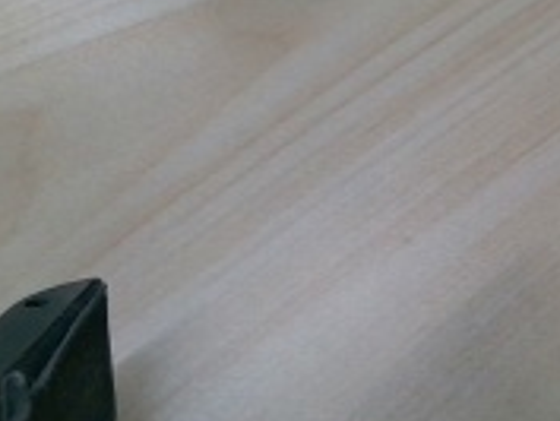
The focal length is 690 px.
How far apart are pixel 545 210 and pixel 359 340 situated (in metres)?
0.046

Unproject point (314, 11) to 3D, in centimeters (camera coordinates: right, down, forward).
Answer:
(0.8, -4.3, 15.3)

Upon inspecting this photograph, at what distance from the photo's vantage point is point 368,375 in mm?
115

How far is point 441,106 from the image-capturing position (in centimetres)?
14.2

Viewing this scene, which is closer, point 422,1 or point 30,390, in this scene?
point 30,390

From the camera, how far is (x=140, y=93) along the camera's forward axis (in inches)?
5.51

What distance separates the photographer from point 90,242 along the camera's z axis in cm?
12.4

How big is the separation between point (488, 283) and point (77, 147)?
0.081 m

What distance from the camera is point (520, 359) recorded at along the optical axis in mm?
117

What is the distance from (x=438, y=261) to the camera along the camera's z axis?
12.5 centimetres

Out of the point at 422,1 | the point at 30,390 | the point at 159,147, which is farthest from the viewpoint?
the point at 422,1

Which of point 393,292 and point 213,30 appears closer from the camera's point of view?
point 393,292

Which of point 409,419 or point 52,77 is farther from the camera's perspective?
point 52,77

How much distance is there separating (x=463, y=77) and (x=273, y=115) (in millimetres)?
41

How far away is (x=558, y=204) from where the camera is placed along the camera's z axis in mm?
132

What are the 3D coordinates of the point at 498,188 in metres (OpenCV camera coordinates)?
(0.043, -0.004, 0.133)

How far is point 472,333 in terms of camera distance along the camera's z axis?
119mm

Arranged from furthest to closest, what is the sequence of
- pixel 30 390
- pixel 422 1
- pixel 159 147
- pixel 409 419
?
pixel 422 1 → pixel 159 147 → pixel 409 419 → pixel 30 390

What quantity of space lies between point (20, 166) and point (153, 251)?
0.031 metres

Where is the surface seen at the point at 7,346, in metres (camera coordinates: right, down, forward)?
(-0.029, 0.015, 0.073)

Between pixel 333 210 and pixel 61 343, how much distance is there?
64 mm

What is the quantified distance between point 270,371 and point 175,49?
2.79 inches

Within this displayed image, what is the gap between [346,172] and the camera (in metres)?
0.133
